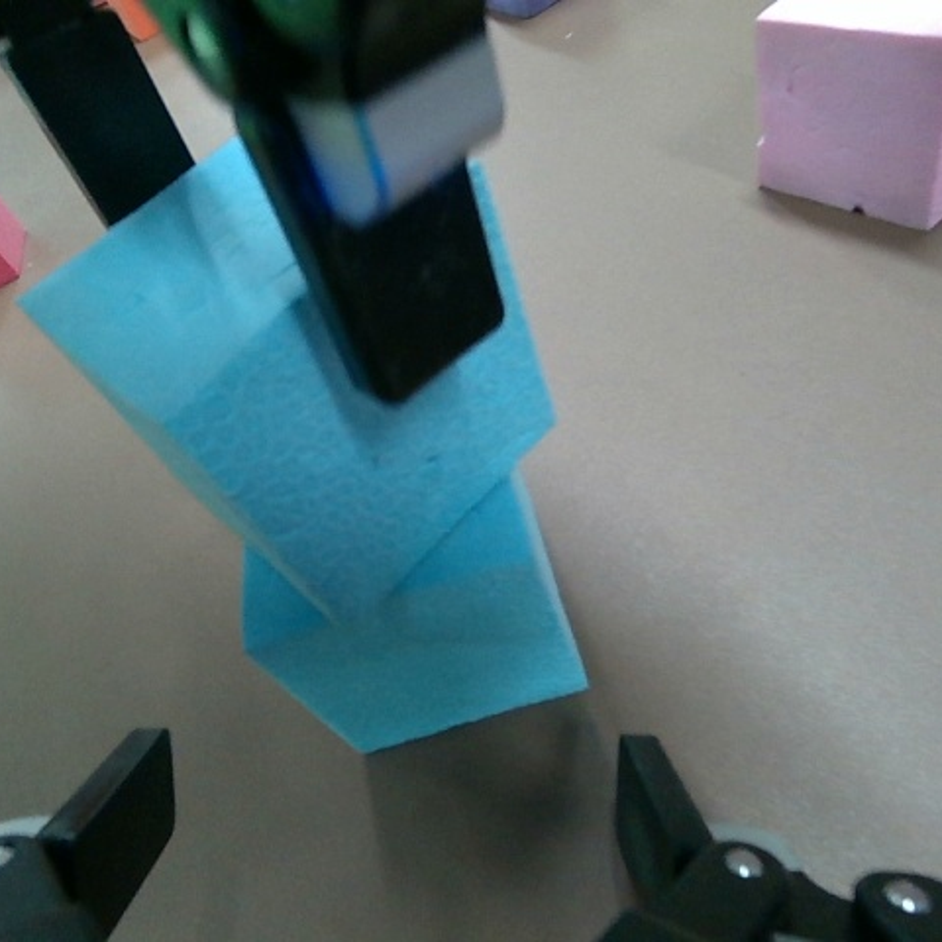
<question>The block @ (893,103): left or right of the hand?</question>
<answer>Right</answer>
<question>In the wrist cam view, is the block @ (893,103) up or down from where the gripper points, and by how much?</question>
<answer>162 millimeters up</answer>
<question>Along the approach axis only, how far from the fingertips to the block @ (893,103)?</question>
<answer>78 millimeters</answer>
